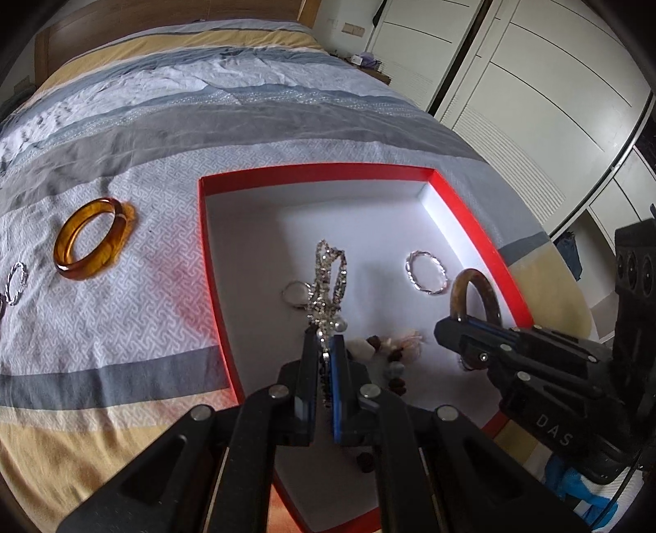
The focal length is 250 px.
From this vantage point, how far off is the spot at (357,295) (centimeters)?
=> 16.2
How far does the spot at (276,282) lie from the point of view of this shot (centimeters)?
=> 15.1
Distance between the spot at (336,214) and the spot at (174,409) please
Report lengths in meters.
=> 0.172
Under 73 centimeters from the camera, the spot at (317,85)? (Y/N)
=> Y
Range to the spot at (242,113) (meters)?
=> 0.260
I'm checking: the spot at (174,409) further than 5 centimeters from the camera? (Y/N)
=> Y
